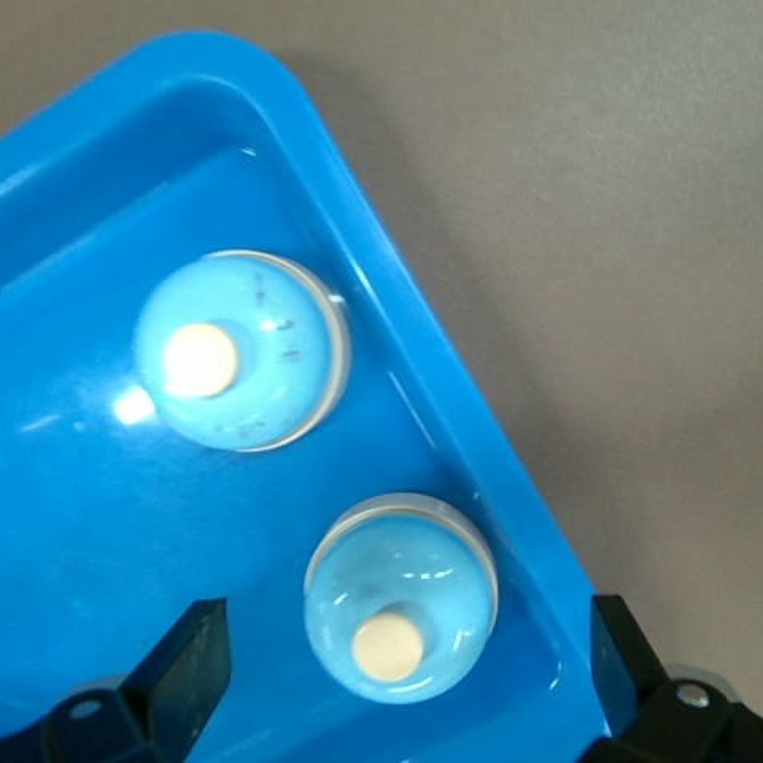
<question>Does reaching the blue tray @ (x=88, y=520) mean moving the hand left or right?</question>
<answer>Left</answer>
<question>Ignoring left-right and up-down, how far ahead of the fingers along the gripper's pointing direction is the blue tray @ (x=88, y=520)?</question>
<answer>Approximately 5.3 centimeters</answer>
